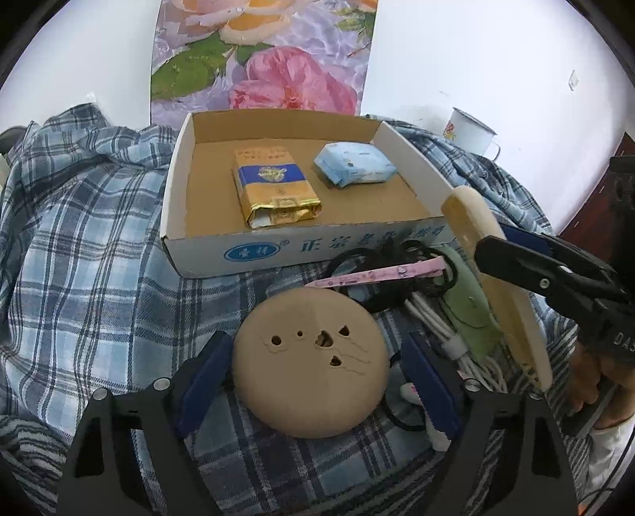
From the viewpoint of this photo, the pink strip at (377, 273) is fourteen centimetres away.
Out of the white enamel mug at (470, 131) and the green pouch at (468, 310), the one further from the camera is the white enamel mug.
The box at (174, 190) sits thirteen centimetres from the camera.
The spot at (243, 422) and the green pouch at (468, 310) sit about fifteen centimetres from each other.
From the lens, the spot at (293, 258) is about fifteen centimetres away.
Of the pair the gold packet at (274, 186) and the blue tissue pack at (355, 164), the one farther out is the blue tissue pack.
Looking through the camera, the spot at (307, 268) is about sixteen centimetres away.
